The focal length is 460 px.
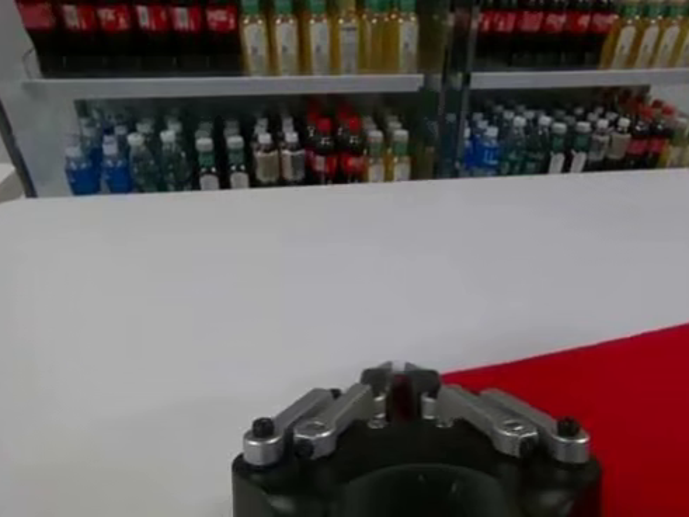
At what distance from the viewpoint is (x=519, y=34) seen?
116.3 cm

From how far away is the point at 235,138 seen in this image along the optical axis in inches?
45.69

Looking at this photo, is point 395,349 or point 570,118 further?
point 570,118

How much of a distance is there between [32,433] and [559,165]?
55.93 inches

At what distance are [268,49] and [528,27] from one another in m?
0.655

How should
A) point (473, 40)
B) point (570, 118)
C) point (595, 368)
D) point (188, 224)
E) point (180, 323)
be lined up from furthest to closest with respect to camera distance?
point (570, 118)
point (473, 40)
point (188, 224)
point (180, 323)
point (595, 368)

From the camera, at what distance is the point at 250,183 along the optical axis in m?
1.222

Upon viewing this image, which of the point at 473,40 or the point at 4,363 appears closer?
the point at 4,363

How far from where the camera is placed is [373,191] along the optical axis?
0.402m

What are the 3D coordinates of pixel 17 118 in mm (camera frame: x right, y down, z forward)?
(-676, -288, 998)

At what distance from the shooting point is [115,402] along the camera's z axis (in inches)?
8.48

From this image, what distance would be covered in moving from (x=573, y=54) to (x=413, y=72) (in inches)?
18.26

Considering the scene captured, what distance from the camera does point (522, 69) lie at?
1179mm

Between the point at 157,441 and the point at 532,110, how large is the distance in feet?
4.981

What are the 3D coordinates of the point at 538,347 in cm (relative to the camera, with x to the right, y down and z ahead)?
(10.4, 4.8, 24.2)

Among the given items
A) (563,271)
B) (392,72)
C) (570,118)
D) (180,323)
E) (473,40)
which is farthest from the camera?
(570,118)

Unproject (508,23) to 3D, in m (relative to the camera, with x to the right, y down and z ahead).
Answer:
(0.412, -0.587, 1.138)

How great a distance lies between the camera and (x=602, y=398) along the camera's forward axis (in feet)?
0.693

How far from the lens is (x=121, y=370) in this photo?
9.13 inches

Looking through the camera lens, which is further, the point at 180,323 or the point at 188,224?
the point at 188,224

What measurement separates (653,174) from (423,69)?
80.4cm

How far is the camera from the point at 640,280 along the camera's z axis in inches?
11.58

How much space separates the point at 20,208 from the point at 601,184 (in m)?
0.495
